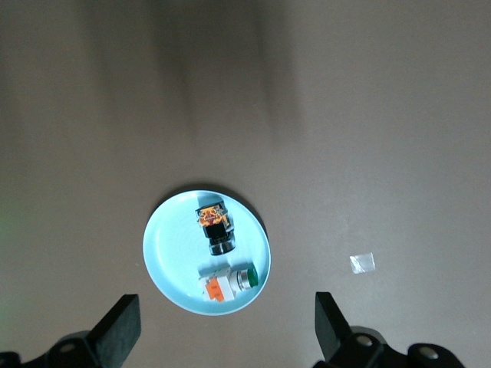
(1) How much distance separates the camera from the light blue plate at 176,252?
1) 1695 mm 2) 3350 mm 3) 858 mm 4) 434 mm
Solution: 4
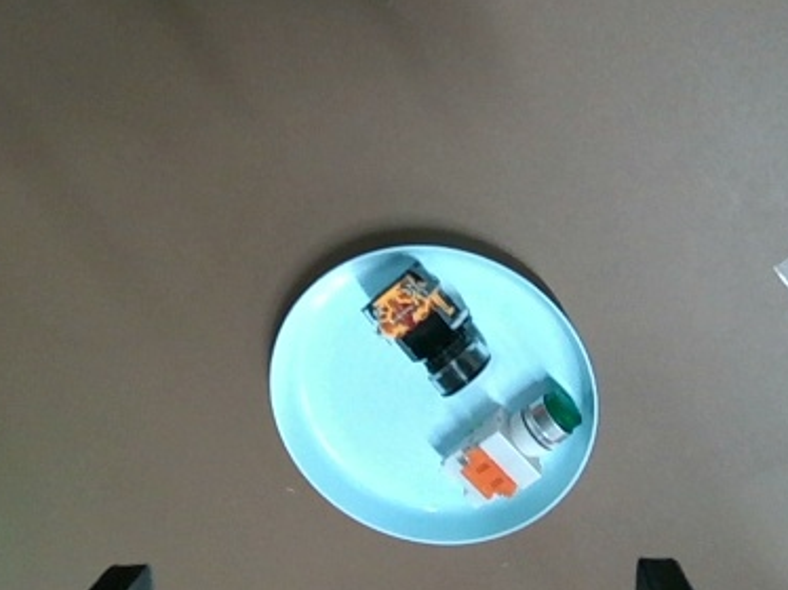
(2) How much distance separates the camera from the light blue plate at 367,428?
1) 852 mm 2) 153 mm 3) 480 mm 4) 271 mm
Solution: 3
